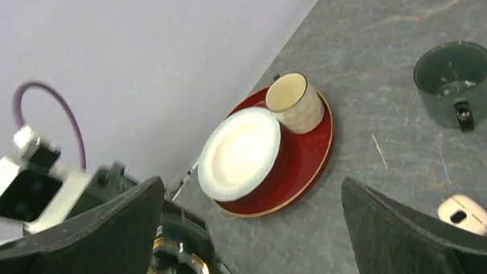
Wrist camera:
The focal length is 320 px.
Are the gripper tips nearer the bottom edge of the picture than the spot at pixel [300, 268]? no
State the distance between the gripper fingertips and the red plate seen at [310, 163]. around 43.0 centimetres
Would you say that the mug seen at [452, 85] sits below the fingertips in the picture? no
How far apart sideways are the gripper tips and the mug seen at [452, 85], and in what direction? right by 29.6 centimetres
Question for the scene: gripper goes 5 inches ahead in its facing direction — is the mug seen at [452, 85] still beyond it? yes
